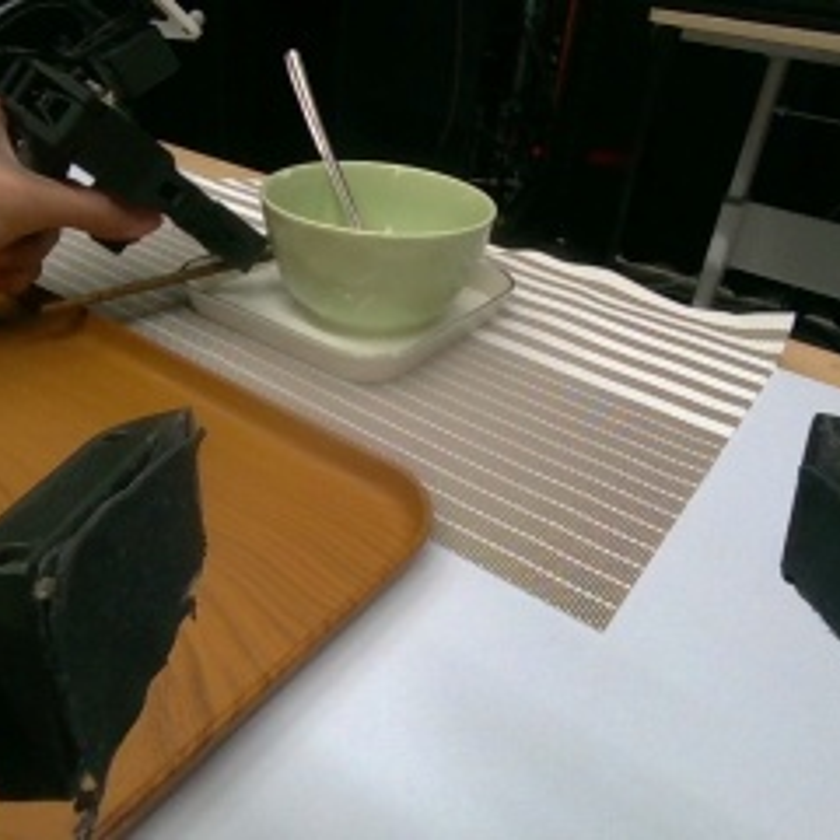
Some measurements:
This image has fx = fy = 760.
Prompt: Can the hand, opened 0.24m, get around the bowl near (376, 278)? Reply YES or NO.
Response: YES.

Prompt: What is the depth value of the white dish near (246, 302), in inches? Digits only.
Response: 16.6

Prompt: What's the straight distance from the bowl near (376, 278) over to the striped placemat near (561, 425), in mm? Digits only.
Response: 111

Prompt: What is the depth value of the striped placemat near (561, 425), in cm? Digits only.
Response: 35.0

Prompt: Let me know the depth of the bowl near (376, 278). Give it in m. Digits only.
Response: 0.362

